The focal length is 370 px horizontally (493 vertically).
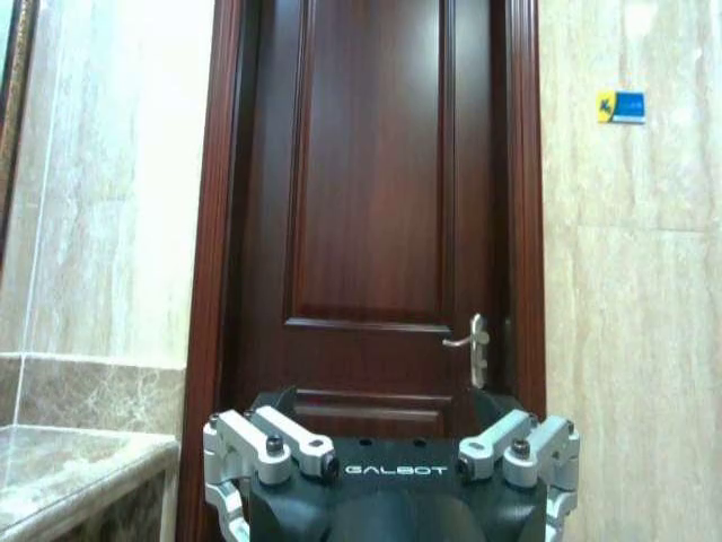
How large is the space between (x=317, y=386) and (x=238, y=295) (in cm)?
26.3

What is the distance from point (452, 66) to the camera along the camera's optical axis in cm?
102.8

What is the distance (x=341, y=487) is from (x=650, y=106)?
1138mm

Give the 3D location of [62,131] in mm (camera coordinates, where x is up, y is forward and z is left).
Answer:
(268, 908, 751)

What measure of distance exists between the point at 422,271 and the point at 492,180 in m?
0.269

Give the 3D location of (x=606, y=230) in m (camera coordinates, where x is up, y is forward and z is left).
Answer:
(0.082, 0.891, -0.579)

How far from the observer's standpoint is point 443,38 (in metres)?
1.035

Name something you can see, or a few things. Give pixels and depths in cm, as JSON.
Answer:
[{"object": "small blue sign", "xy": [621, 107], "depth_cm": 92.2}]

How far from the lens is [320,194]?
0.984 metres

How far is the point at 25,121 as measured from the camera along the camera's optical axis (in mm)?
882

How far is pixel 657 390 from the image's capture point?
2.803 feet

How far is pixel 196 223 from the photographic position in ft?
2.834

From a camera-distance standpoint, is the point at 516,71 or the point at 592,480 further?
the point at 516,71

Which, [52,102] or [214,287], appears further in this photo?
[52,102]

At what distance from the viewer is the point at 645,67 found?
0.933 meters

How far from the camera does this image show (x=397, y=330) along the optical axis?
3.130ft

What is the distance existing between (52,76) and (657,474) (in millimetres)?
1608
